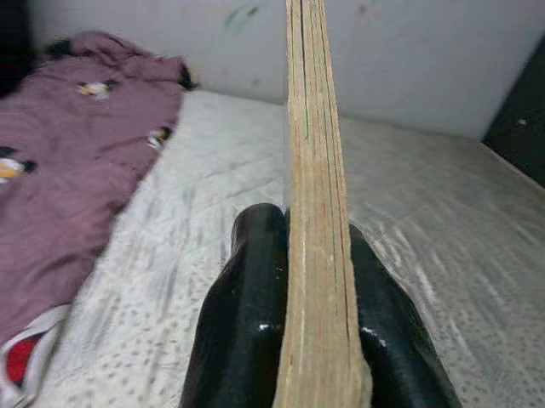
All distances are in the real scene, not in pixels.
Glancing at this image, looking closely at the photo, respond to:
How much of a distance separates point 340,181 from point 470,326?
2.116 feet

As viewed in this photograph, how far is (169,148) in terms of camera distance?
0.891 meters

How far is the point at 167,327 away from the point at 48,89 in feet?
2.706

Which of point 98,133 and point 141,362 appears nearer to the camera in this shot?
point 141,362

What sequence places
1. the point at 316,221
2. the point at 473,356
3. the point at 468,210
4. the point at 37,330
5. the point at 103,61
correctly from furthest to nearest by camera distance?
the point at 103,61
the point at 468,210
the point at 473,356
the point at 37,330
the point at 316,221

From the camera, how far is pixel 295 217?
0.070 meters

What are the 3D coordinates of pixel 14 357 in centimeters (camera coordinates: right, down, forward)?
(-28.6, 17.2, 38.1)

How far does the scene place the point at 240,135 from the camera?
3.448 ft

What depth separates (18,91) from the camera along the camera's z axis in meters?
0.944

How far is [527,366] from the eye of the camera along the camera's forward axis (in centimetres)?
54.7

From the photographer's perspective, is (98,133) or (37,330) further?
(98,133)

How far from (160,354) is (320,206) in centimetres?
44.7

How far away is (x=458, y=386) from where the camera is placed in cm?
48.9

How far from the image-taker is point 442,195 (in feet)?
3.292

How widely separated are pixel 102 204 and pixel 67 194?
2.61 inches

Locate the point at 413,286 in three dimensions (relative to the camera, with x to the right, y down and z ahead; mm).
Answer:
(260, 160, 647)

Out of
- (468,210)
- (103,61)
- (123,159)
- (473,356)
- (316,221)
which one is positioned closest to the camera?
(316,221)

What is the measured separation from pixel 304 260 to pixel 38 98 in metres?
1.081

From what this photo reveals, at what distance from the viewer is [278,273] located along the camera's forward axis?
0.219ft

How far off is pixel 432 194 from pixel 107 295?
86.9 centimetres

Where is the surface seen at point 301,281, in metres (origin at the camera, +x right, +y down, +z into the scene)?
(0.005, 0.015, 0.064)

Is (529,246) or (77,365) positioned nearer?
(77,365)

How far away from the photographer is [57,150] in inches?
29.26
